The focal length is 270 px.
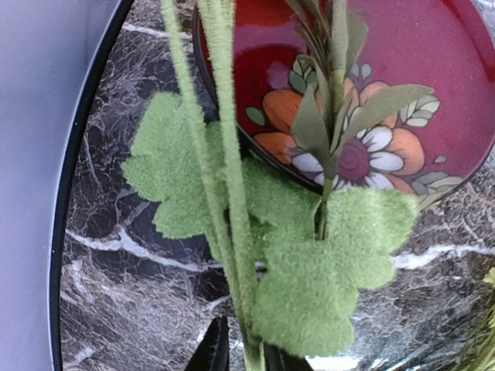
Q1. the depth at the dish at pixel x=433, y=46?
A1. 9.7 cm from the camera.

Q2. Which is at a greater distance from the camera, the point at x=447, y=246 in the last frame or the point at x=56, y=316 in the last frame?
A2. It would be the point at x=56, y=316 in the last frame.

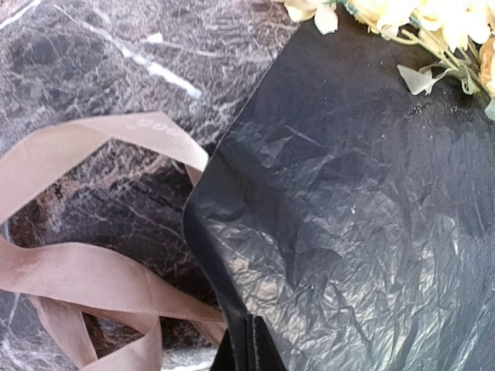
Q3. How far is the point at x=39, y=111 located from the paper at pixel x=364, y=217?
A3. Estimated: 17.8 cm.

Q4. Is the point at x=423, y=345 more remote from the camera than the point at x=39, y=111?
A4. Yes.

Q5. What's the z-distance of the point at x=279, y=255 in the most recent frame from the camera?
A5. Roughly 12.0 cm.

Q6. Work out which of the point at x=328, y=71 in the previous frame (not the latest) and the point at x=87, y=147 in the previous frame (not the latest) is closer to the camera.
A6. Should be the point at x=328, y=71 in the previous frame (not the latest).

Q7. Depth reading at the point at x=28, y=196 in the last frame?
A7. It's about 9.1 cm away.

